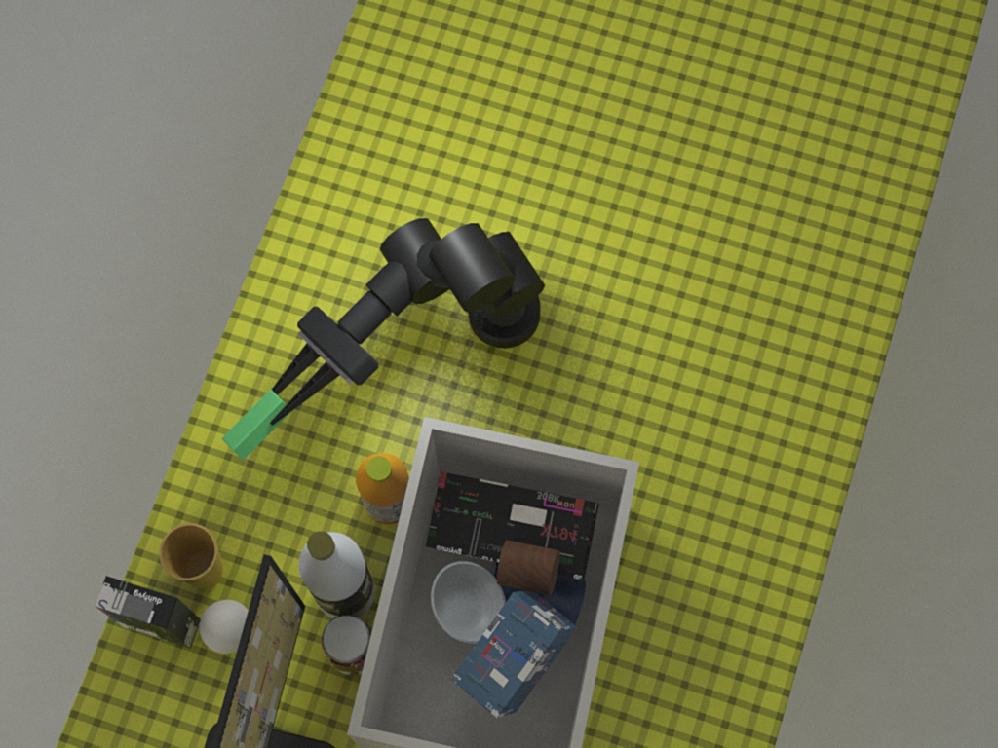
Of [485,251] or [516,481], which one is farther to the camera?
[516,481]

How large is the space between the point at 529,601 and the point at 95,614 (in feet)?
3.949

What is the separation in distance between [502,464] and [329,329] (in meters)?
0.271

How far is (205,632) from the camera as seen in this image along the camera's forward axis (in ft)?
7.065

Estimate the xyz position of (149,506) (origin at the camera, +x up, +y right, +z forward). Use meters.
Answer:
(-0.232, -0.609, 3.030)

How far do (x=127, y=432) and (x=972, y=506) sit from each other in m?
1.485

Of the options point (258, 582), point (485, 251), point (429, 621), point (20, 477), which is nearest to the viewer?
point (258, 582)

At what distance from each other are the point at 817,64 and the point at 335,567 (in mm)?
1013

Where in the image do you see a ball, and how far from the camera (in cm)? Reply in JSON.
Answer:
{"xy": [223, 625], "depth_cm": 214.5}

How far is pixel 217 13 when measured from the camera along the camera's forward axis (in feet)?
10.869

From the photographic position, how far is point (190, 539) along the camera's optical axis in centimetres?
218.4

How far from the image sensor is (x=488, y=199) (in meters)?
2.381

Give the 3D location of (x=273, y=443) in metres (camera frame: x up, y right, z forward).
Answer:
(-0.091, -0.296, 2.281)

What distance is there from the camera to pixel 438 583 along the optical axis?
2.081 meters

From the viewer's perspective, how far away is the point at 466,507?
211.3 centimetres

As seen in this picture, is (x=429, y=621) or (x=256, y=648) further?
(x=429, y=621)

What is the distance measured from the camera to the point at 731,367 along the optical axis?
90.82 inches

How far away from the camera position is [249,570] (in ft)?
7.323
